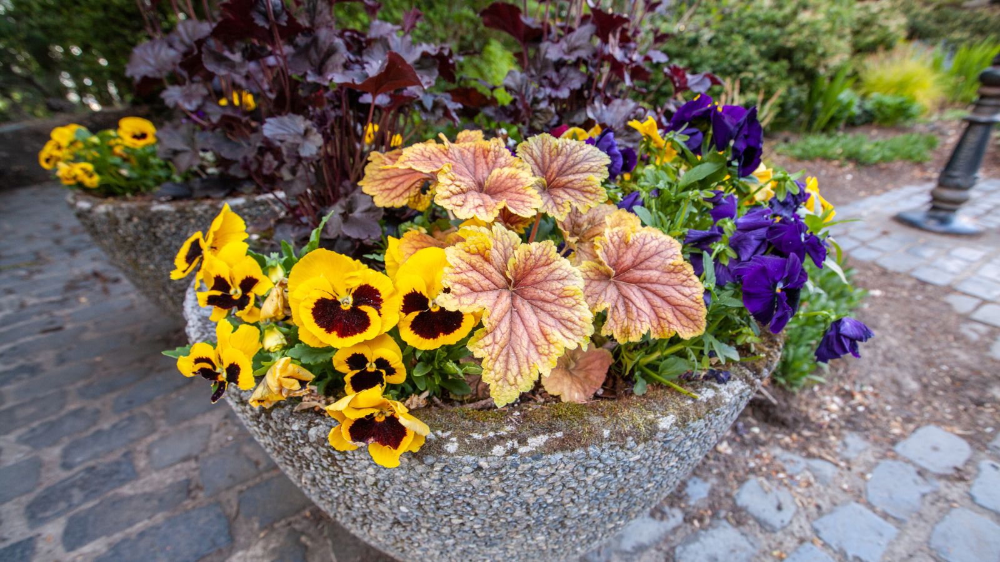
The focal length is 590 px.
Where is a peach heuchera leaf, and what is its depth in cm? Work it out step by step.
Position in the image: (515, 306)
Endpoints: (483, 228), (543, 374)
Apparent size = √((543 − 483)² + (374 − 228)²) = 158 px
Real size ≈ 9.5 cm
Depth = focal length × real size ÷ apparent size = 590 × 9.5 ÷ 158 = 35.5 cm
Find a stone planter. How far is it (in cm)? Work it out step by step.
Position in the image: (157, 235)
Endpoints: (95, 241), (279, 213)
Apparent size = √((279 − 95)² + (241 − 213)²) = 186 px
Real size ≈ 22.6 cm
Depth = focal length × real size ÷ apparent size = 590 × 22.6 ÷ 186 = 71.7 cm
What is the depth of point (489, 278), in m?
0.361
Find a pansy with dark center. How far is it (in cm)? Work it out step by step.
Position in the image: (339, 300)
Endpoints: (288, 284), (398, 318)
Apparent size = √((398 − 288)² + (318 − 284)²) = 115 px
Real size ≈ 7.2 cm
Depth = focal length × real size ÷ apparent size = 590 × 7.2 ÷ 115 = 36.9 cm
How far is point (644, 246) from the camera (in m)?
0.394
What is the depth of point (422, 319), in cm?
37.4
